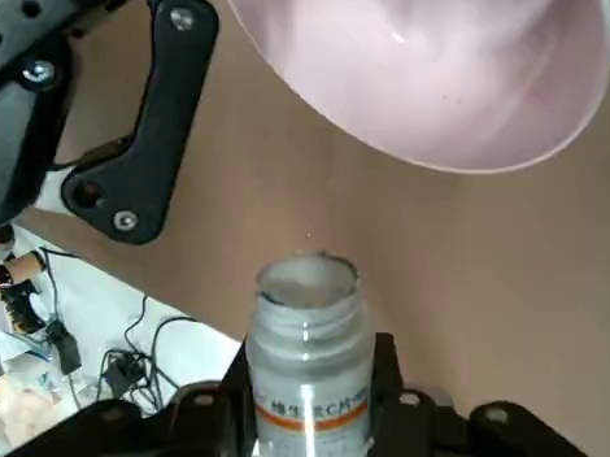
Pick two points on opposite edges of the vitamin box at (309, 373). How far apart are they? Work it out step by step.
Physical size ≈ 3.1 cm
Endpoints: (248, 370), (371, 377)
Size in the image = √((371 − 248)² + (377 − 370)²) = 123 px
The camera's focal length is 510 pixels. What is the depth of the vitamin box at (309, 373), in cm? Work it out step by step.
Distance = focal length × physical size ÷ size in the image = 510 × 3.1 ÷ 123 = 12.9 cm
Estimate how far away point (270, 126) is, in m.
0.466
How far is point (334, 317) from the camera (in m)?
0.119
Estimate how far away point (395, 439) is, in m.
0.091
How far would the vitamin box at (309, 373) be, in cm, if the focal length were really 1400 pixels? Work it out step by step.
Distance = focal length × physical size ÷ size in the image = 1400 × 3.1 ÷ 123 = 35.3 cm
